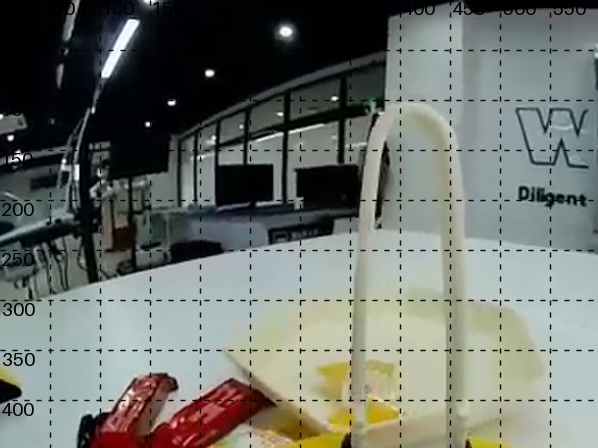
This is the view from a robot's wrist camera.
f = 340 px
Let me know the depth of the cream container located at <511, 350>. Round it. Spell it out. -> Nineteen centimetres.
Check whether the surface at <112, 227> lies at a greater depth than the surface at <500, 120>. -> Yes.
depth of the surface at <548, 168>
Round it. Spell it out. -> One hundred ninety-five centimetres.
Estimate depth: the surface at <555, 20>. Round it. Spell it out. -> One hundred seventy-eight centimetres.
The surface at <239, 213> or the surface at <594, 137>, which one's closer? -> The surface at <594, 137>.
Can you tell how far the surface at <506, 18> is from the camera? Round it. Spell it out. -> Two hundred seven centimetres.
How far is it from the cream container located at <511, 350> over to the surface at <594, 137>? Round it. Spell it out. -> One hundred eighty-five centimetres.
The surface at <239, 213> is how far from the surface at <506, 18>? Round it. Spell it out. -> Two hundred sixty-five centimetres.
